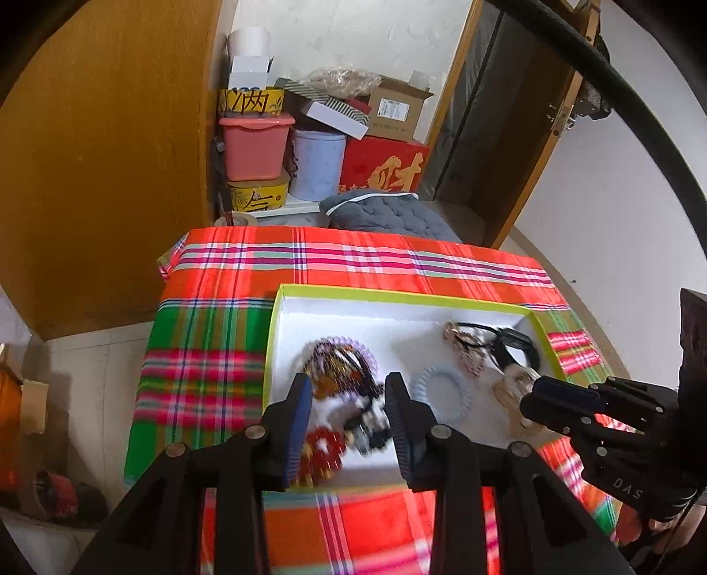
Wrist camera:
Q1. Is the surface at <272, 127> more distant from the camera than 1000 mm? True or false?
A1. false

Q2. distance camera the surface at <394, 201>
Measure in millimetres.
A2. Looks like 893 mm.

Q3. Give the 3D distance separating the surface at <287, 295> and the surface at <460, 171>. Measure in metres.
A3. About 1.899 m, straight-line.

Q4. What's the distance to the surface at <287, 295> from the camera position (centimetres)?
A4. Somewhere near 21.9 cm.

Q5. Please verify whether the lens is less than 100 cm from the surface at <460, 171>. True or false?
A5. false

